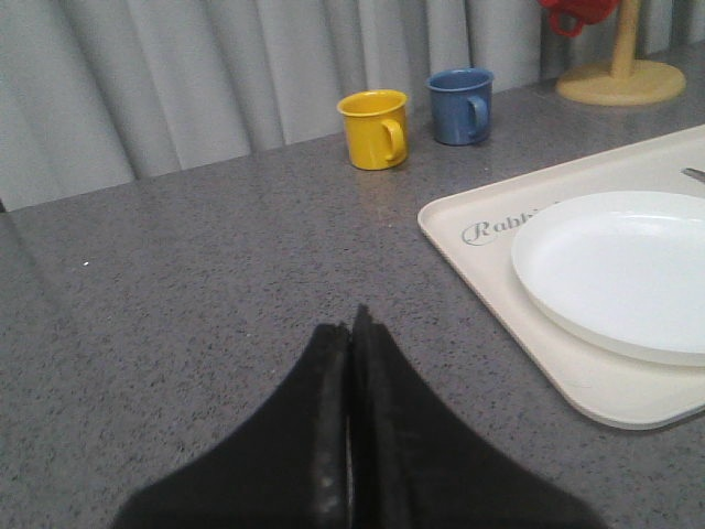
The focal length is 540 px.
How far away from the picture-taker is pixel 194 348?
38.9 cm

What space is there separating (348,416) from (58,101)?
2.050 feet

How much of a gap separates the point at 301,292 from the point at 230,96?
1.095 ft

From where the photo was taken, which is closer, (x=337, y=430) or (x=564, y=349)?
(x=337, y=430)

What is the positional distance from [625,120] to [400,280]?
0.37 m

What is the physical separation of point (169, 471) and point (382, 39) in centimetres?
54.1

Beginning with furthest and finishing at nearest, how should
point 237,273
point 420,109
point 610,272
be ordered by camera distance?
point 420,109, point 237,273, point 610,272

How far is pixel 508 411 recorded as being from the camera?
1.000 ft

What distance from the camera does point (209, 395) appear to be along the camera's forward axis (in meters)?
0.35

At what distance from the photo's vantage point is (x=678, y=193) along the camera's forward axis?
0.47m

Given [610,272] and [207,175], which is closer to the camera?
[610,272]

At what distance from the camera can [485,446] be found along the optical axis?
69mm

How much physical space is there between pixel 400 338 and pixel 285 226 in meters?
0.20

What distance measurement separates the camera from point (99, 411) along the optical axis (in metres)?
0.35

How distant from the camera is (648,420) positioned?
275 millimetres

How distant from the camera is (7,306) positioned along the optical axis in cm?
47.5

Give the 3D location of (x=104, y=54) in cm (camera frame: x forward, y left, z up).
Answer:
(60.4, 27.6, 20.6)

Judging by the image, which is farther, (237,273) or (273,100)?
(273,100)

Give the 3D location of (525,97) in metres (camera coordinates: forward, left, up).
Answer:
(0.722, -0.229, 0.190)

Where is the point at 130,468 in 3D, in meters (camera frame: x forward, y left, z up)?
(0.310, 0.127, -0.130)

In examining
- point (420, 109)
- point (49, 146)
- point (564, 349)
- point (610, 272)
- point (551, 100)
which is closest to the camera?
point (564, 349)

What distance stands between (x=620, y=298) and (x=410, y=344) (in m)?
0.14

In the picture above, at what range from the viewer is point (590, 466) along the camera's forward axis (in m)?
0.27
